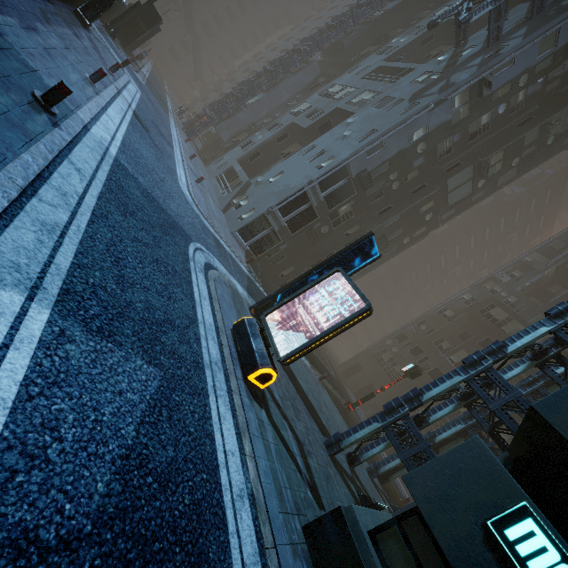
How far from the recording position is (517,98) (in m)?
20.5

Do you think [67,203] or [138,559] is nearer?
[138,559]

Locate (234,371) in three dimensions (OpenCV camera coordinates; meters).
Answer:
(-1.11, 1.97, 6.41)

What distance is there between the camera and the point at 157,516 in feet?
9.20

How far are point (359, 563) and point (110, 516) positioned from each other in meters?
4.18

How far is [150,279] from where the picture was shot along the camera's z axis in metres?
5.39

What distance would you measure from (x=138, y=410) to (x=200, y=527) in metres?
1.47

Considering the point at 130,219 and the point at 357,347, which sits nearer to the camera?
the point at 130,219

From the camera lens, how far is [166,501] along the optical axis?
2.99 metres

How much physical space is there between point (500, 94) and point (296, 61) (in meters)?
18.6

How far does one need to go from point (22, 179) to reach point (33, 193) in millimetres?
186

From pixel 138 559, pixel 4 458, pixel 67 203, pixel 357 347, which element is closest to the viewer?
pixel 4 458

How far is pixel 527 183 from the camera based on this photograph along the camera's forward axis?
49438mm

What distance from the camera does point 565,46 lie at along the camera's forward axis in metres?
17.7

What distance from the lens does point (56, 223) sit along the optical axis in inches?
154

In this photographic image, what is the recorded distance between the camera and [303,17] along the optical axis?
66.2 metres

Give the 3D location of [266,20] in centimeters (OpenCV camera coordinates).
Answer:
(-393, -5982, 6456)

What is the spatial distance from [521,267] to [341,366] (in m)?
24.3

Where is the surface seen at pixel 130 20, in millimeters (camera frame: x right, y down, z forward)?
(-10784, -18430, 19891)

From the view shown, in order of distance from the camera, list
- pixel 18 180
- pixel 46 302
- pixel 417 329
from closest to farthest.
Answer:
1. pixel 46 302
2. pixel 18 180
3. pixel 417 329

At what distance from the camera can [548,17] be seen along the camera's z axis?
666 inches

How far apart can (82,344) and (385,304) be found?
57343mm

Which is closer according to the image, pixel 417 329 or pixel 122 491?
pixel 122 491
